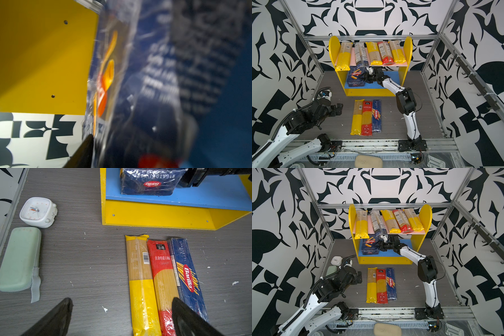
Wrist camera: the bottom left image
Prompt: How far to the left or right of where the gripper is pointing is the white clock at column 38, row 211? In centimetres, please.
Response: 26.6 cm to the left

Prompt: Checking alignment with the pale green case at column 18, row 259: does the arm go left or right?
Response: left

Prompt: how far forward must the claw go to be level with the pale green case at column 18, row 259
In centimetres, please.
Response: approximately 17.7 cm

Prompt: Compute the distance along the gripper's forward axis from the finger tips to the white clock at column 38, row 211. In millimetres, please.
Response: approximately 291 mm

